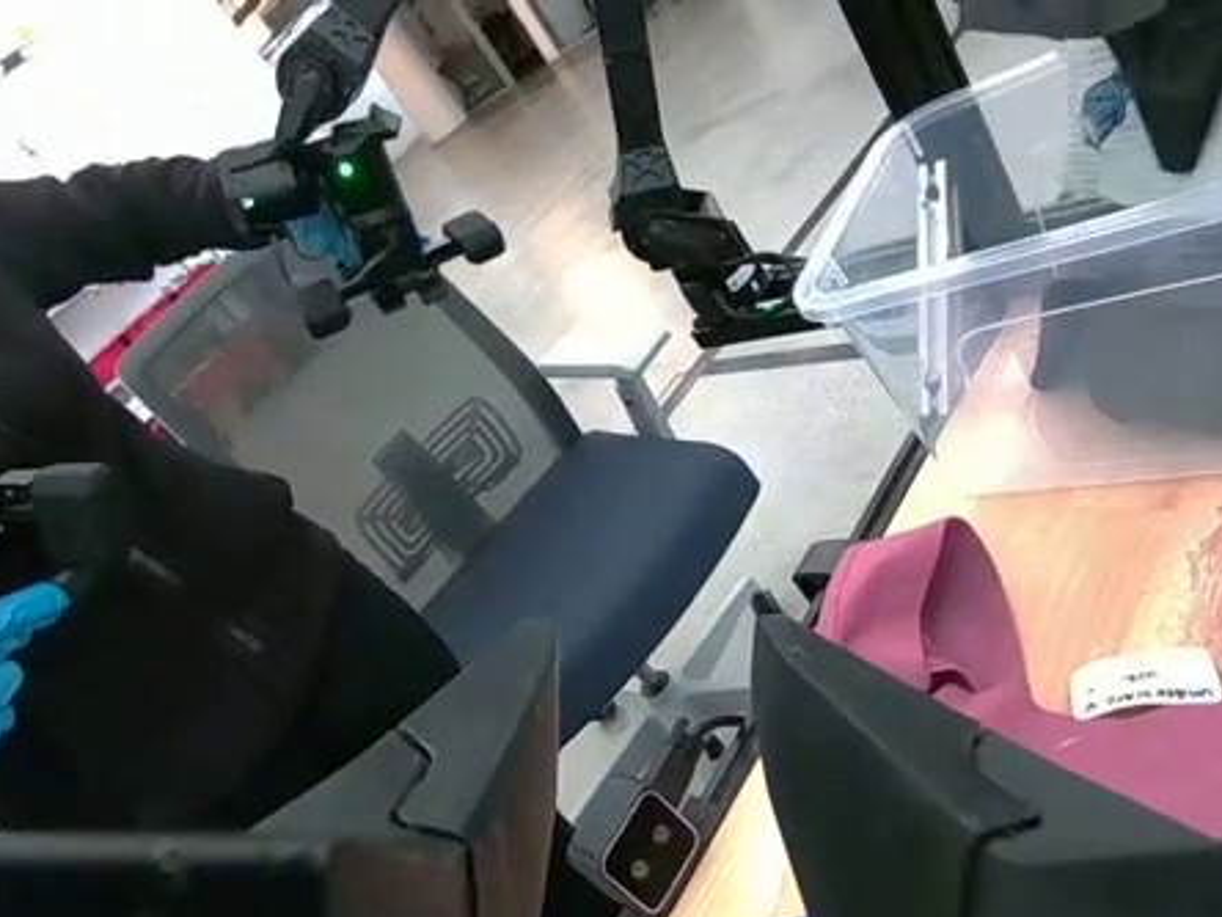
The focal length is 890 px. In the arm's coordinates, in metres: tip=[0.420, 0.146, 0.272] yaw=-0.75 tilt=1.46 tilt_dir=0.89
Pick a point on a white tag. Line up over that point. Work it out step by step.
White tag: pixel (1171, 676)
Going straight down, the gripper lands: below the picture
Offset right in the picture ≈ 0.101 m
Offset up in the picture ≈ 0.180 m
Picture right, in the arm's axes = (cos(yaw), sin(yaw)) = (cos(-0.75), sin(-0.75)) = (0.732, -0.682)
Picture up, in the arm's axes = (-sin(yaw), cos(yaw)) = (0.682, 0.732)
Move = offset right × picture right + offset up × picture up = 0.101 × (0.732, -0.682) + 0.180 × (0.682, 0.732) = (0.197, 0.063) m
Target = tip + move = (0.420, 0.146) + (0.197, 0.063) = (0.617, 0.209) m
Length of the move = √(0.197² + 0.063²) = 0.207 m
Lined up to begin with (within 0.02 m)? 0.207 ≥ 0.02, so no
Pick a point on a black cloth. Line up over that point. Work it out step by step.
Black cloth: pixel (1217, 359)
Going straight down, the gripper lands: below the picture
Offset right in the picture ≈ 0.184 m
Offset up in the picture ≈ 0.253 m
Picture right, in the arm's axes = (cos(yaw), sin(yaw)) = (cos(-0.75), sin(-0.75)) = (0.732, -0.682)
Picture up, in the arm's axes = (-sin(yaw), cos(yaw)) = (0.682, 0.732)
Move = offset right × picture right + offset up × picture up = 0.184 × (0.732, -0.682) + 0.253 × (0.682, 0.732) = (0.307, 0.060) m
Target = tip + move = (0.420, 0.146) + (0.307, 0.060) = (0.727, 0.206) m
Length of the move = √(0.307² + 0.060²) = 0.313 m
Lined up to begin with (within 0.02 m)? 0.313 ≥ 0.02, so no
